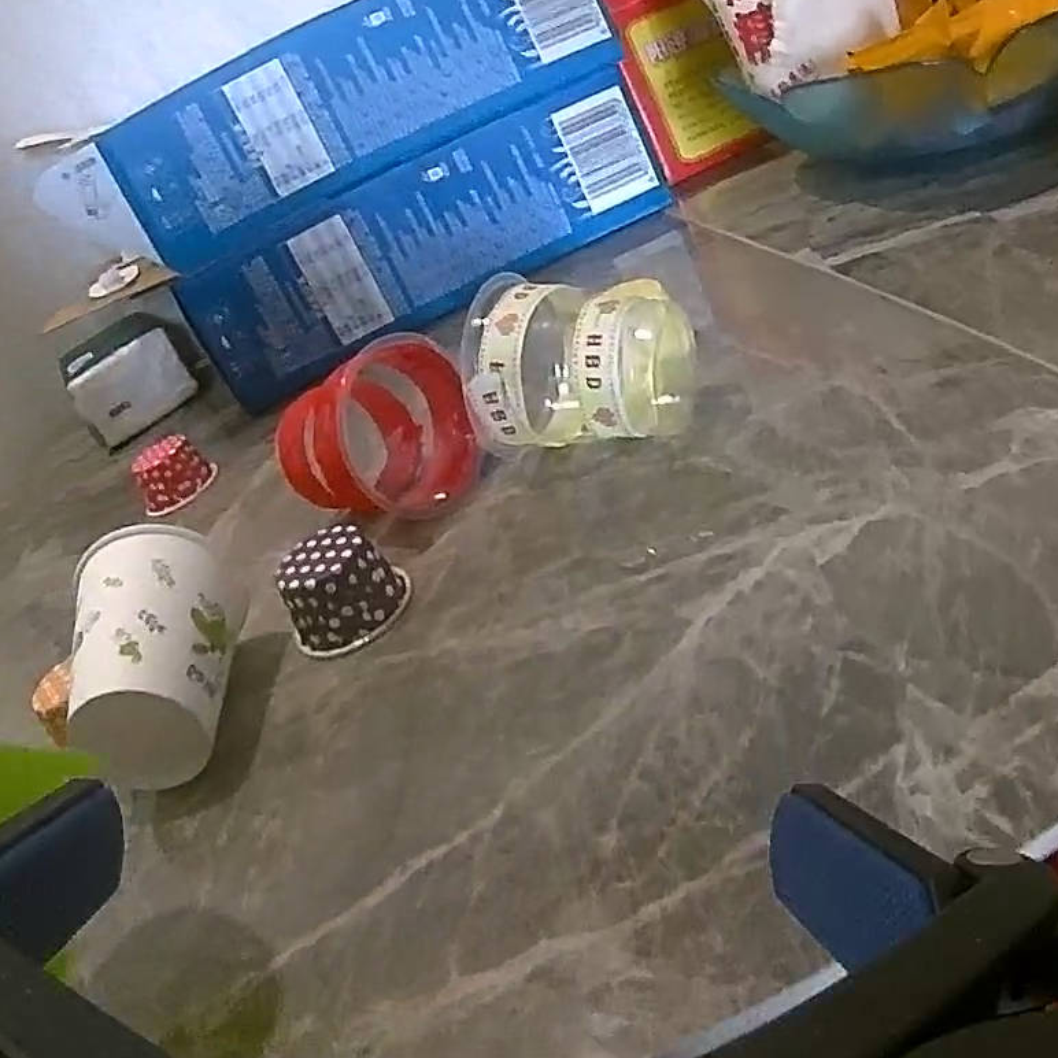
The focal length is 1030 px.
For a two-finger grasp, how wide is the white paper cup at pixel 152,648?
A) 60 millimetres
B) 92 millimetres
A
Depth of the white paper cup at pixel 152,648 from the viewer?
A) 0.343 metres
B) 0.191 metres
A
